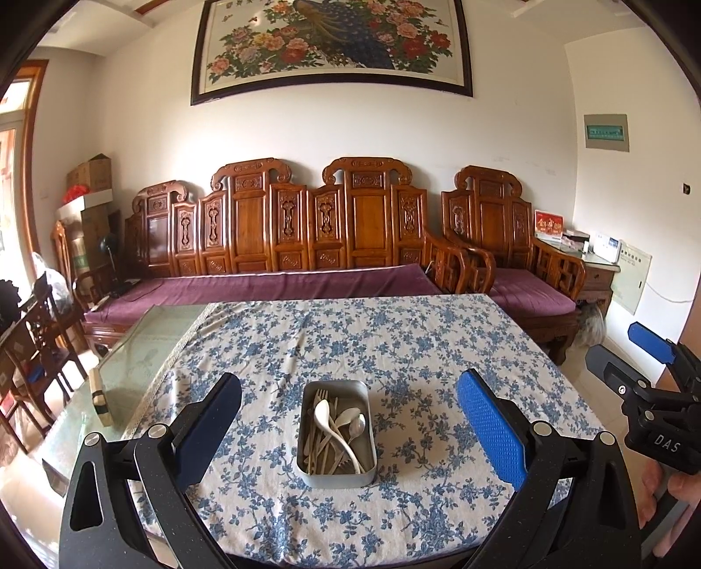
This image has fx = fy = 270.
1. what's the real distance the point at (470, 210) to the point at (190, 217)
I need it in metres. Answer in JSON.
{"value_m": 1.78}
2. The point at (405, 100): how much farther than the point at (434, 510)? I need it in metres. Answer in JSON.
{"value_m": 0.98}
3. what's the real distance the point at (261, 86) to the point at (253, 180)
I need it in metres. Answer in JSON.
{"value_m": 0.63}
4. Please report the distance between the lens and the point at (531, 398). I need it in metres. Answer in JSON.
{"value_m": 0.49}
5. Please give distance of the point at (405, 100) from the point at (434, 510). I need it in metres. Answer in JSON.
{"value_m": 1.82}
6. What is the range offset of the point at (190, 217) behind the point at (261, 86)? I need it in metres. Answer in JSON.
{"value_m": 0.27}
